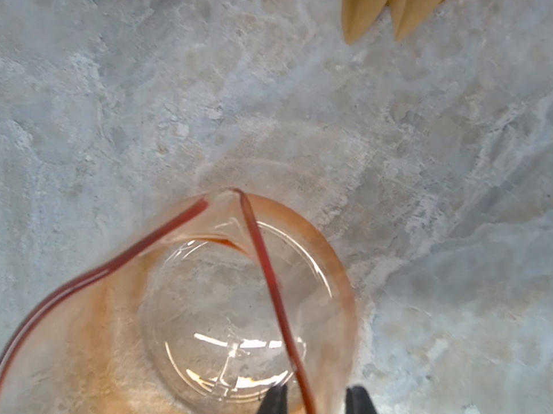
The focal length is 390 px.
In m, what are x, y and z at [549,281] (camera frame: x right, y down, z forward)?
(0.120, 0.031, 0.157)

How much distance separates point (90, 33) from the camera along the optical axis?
0.602ft

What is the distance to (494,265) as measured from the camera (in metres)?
0.16

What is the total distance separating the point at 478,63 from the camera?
15.9cm

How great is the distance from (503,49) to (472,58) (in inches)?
0.56

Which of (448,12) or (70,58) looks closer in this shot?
(448,12)

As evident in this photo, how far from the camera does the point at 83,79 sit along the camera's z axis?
184 mm

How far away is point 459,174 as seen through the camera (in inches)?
6.36

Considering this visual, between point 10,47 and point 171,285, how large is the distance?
0.13 metres

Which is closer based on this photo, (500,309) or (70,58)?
(500,309)

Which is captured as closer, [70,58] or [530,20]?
[530,20]

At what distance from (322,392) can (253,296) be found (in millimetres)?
50

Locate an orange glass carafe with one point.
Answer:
(92, 352)

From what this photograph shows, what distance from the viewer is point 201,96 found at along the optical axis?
17.7 centimetres

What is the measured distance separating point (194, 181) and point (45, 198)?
0.07 meters

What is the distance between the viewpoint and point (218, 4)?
6.89 inches

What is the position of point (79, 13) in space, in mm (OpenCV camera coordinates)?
(-89, -84, 184)

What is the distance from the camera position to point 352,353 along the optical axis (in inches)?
6.67
